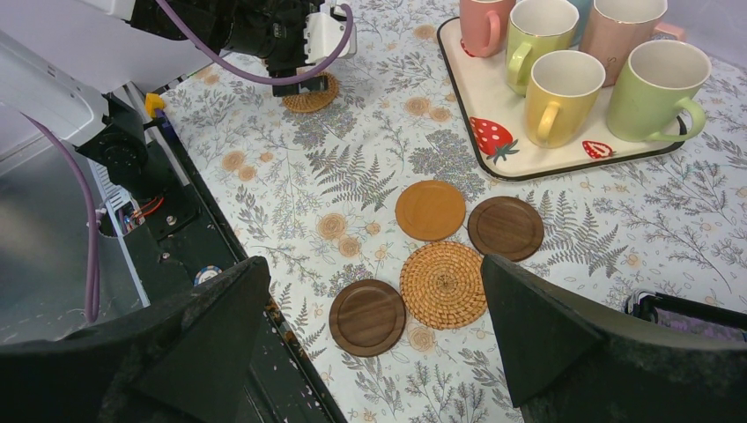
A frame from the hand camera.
<question>Can the hand, opened 120 millimetres, get around the dark brown coaster @ (366, 312)? Reply YES or NO.</question>
<answer>YES</answer>
<question>Tell me how far it is between the woven straw coaster @ (440, 277) and the strawberry tray @ (512, 159). Tell me briefly.</question>
<answer>My estimate is 196 millimetres.</answer>
<question>Which one is less deep in the scene, the dark brown coaster @ (366, 312) or the strawberry tray @ (512, 159)? Tell me briefly.</question>
<answer>Pretty sure it's the dark brown coaster.</answer>
